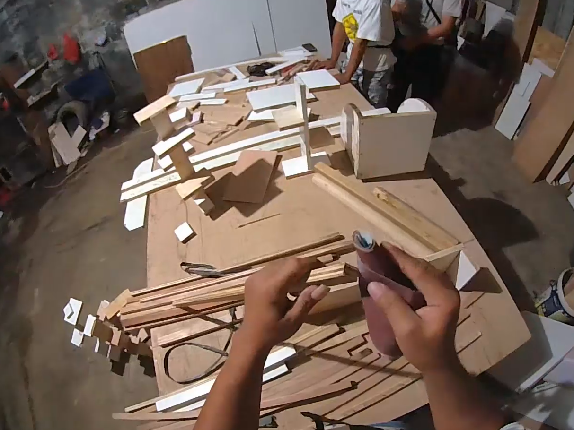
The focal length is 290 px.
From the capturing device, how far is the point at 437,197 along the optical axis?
1.036 meters

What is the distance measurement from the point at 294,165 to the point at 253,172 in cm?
17.7

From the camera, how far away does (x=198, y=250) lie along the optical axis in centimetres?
105.4

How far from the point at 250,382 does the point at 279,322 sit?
0.340 feet

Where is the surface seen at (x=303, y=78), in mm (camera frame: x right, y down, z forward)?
(47, -470, 926)

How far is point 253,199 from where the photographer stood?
1.157 m

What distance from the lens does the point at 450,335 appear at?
9.77 inches

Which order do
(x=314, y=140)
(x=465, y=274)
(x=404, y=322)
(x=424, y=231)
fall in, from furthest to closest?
(x=314, y=140), (x=424, y=231), (x=465, y=274), (x=404, y=322)

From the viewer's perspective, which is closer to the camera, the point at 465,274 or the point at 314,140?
the point at 465,274

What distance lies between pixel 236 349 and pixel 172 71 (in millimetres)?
3245

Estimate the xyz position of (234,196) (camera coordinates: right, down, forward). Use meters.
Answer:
(-0.211, -0.074, 1.158)

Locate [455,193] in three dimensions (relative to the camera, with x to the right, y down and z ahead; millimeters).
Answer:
(1265, -175, 1932)

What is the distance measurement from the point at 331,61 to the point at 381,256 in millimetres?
1852

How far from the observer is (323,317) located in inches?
32.00

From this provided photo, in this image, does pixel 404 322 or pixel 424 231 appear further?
pixel 424 231

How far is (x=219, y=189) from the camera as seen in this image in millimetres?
1189

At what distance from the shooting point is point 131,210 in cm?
125.6

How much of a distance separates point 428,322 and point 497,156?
260.2 cm

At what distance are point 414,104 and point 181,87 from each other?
1656 millimetres

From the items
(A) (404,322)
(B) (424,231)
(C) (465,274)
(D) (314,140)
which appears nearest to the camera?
(A) (404,322)

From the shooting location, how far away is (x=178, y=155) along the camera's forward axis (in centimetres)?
103.2

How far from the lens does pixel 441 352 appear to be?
24.9cm
